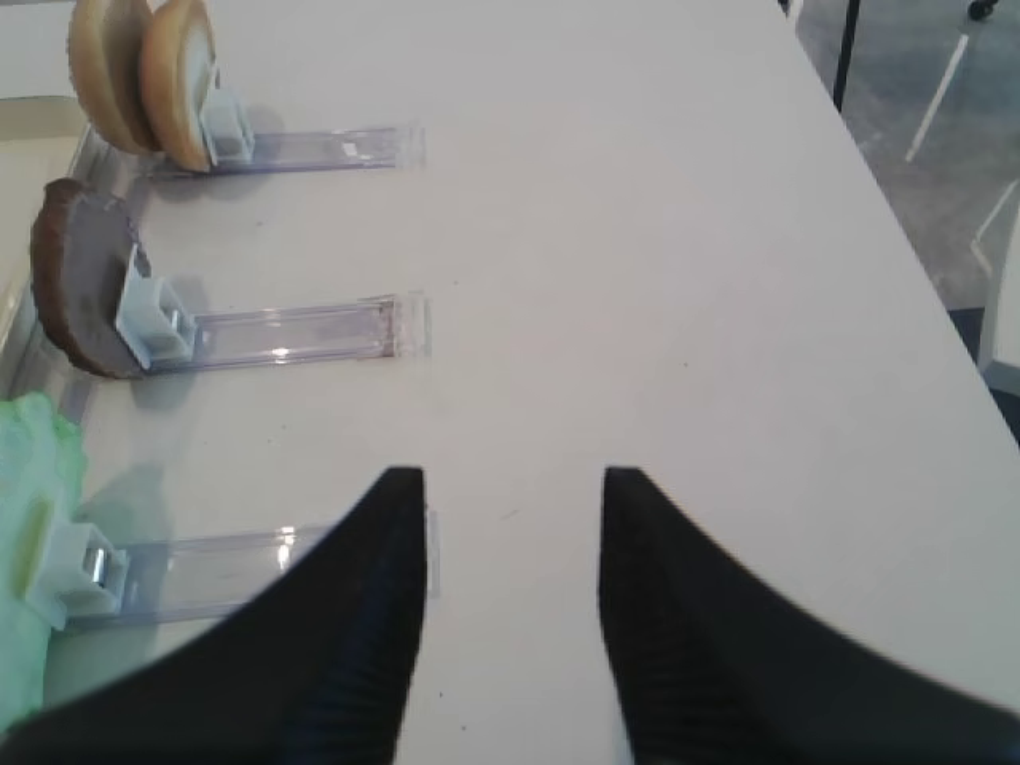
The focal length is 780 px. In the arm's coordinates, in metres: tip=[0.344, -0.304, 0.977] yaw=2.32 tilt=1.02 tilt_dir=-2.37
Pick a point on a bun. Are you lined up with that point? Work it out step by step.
Bun: at (179, 48)
Spot straight below the gripper: (528, 758)
Error right in the picture ≈ -0.177 m
Error up in the picture ≈ 0.323 m
Picture right, in the arm's axes = (cos(yaw), sin(yaw)) = (cos(2.32), sin(2.32)) = (-0.681, 0.732)
Picture up, in the arm's axes = (-sin(yaw), cos(yaw)) = (-0.732, -0.681)
Move = error right × picture right + error up × picture up = -0.177 × (-0.681, 0.732) + 0.323 × (-0.732, -0.681) = (-0.116, -0.350) m
New position = tip + move = (0.344, -0.304) + (-0.116, -0.350) = (0.228, -0.654) m
Distance to move = √((-0.116)² + (-0.350)²) = 0.369 m
Lined up (within 0.02 m)? 0.369 ≥ 0.02, so no
